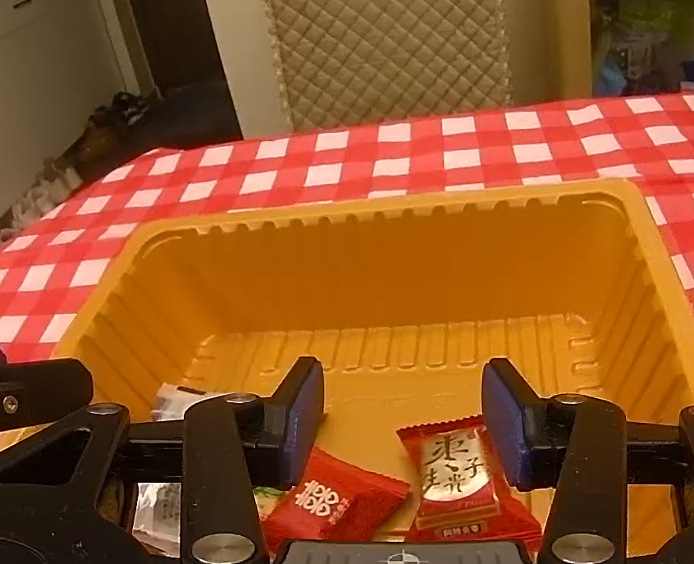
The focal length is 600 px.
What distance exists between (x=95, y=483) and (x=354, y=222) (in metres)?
0.254

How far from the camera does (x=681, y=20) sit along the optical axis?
111.2 centimetres

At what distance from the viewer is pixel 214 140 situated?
2.574 meters

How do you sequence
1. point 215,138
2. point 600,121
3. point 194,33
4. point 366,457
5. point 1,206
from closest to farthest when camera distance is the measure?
1. point 366,457
2. point 600,121
3. point 1,206
4. point 215,138
5. point 194,33

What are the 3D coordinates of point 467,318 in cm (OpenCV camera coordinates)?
(6.4, 2.0, 32.6)

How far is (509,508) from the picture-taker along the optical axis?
0.210 meters

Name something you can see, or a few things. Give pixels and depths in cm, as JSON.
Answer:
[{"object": "yellow tray", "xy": [667, 265], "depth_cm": 23.0}]

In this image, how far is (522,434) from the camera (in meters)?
0.096

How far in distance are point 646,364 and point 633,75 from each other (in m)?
1.085

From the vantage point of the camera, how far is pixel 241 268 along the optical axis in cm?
34.2

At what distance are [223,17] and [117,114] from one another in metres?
1.771

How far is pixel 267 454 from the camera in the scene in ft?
0.303

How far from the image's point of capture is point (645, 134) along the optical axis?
0.444m

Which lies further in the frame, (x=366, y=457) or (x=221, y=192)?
(x=221, y=192)

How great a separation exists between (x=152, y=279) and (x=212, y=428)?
0.267 meters

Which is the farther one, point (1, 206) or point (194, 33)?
point (194, 33)

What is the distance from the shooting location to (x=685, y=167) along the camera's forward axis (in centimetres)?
39.6

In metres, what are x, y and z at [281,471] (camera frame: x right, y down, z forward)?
(-0.010, 0.030, 0.093)
